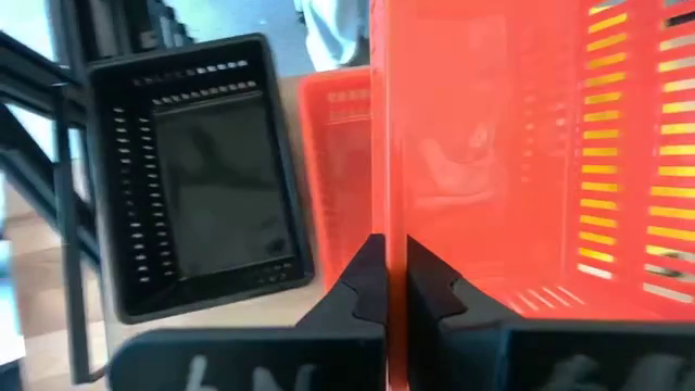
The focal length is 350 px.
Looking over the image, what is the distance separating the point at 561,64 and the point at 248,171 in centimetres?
22.4

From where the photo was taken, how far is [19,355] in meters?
0.367

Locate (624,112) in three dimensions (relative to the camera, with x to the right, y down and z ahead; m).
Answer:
(0.140, -0.040, 0.174)

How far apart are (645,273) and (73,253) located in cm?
34.5

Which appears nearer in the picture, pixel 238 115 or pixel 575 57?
pixel 575 57

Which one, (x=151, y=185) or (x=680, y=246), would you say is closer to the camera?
(x=680, y=246)

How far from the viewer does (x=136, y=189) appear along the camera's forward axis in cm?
24.1

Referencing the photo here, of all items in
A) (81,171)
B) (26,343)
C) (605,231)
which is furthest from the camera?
(26,343)

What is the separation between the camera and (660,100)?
16.2 centimetres

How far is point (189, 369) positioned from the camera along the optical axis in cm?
3.3

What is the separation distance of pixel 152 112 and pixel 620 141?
1.016 ft

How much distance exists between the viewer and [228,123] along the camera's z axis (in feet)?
0.925

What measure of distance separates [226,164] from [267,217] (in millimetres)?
55

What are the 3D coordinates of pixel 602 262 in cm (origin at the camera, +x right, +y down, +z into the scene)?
(13.7, 3.8, 18.5)

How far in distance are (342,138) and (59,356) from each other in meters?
0.395

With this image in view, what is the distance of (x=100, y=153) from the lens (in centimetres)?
21.8

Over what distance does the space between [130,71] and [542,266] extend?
28.5 centimetres

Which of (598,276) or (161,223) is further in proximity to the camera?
(161,223)

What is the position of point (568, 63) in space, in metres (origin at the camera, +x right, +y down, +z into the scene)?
(0.119, -0.069, 0.186)

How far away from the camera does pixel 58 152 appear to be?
23.8cm

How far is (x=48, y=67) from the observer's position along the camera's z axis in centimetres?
23.1

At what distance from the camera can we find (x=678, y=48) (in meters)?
0.156

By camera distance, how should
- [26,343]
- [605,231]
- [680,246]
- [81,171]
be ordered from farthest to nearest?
[26,343], [81,171], [605,231], [680,246]
